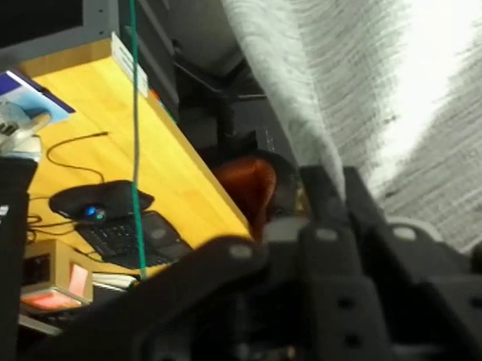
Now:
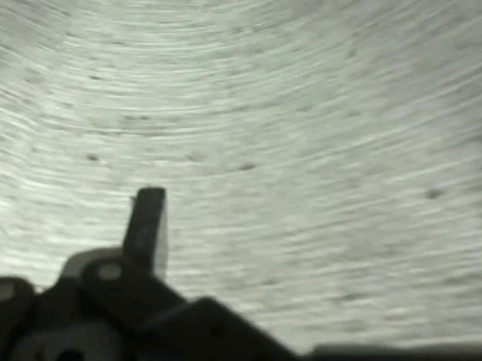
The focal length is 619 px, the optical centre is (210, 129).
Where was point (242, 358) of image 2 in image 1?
on the gripper
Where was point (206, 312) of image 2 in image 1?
on the gripper
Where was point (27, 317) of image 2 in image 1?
on the gripper
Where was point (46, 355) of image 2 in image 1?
on the gripper
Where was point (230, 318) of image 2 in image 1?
on the gripper
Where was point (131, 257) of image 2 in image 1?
on the gripper
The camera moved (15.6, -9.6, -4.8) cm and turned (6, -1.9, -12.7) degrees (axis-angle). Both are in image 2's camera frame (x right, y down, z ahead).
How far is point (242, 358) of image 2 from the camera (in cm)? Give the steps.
Same point in image 1: it moves with the camera, so can't triangulate
Estimated depth ~ 8.6 cm
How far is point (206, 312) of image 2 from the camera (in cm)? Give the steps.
Same point in image 1: it moves with the camera, so can't triangulate
Estimated depth ~ 9.6 cm
